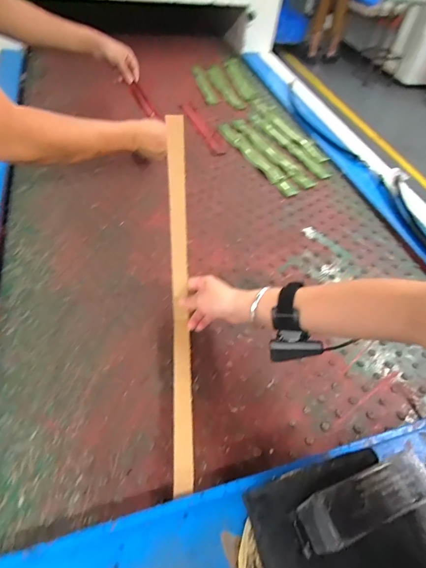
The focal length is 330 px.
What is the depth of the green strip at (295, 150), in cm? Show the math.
Endpoints: (255, 114), (329, 177)
True size ≈ 27.6 cm
Size in the image = sqrt((329 - 255)^2 + (177 - 114)^2) = 97 px
Depth = focal length * true size / size in the image = 330 * 27.6 / 97 = 93.9 cm
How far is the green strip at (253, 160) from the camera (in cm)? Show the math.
Endpoints: (221, 124), (295, 195)
True size ≈ 26.9 cm
Size in the image = sqrt((295 - 221)^2 + (195 - 124)^2) = 103 px
Depth = focal length * true size / size in the image = 330 * 26.9 / 103 = 86.2 cm
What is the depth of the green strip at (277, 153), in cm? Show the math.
Endpoints: (235, 120), (312, 187)
True size ≈ 27.5 cm
Size in the image = sqrt((312 - 235)^2 + (187 - 120)^2) = 102 px
Depth = focal length * true size / size in the image = 330 * 27.5 / 102 = 89.0 cm
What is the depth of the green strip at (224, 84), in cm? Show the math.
Endpoints: (210, 66), (239, 110)
True size ≈ 17.7 cm
Size in the image = sqrt((239 - 210)^2 + (110 - 66)^2) = 53 px
Depth = focal length * true size / size in the image = 330 * 17.7 / 53 = 110.2 cm
